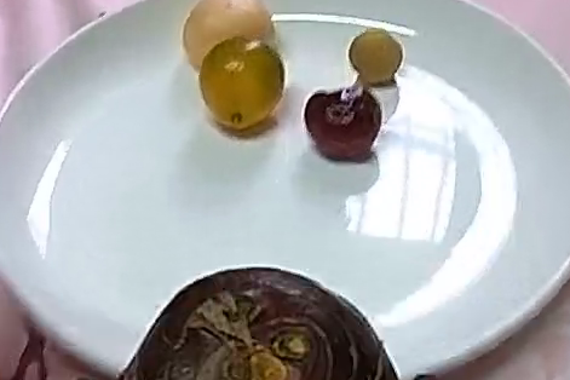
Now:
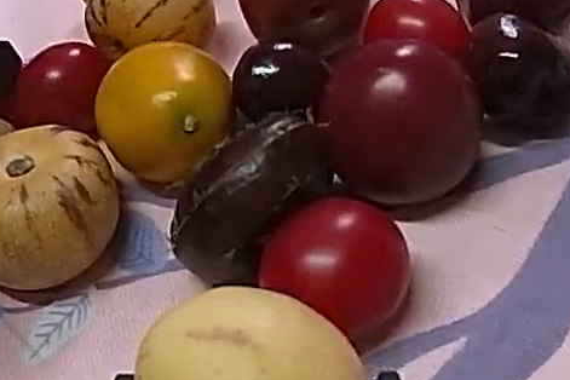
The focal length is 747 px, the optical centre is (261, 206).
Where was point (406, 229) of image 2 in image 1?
out of view
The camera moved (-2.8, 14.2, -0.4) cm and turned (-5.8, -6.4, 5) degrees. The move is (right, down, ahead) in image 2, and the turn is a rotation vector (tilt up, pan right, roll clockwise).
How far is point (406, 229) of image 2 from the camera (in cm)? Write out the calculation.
Same point in image 1: out of view, so can't triangulate
Depth by eye ≈ 18.0 cm
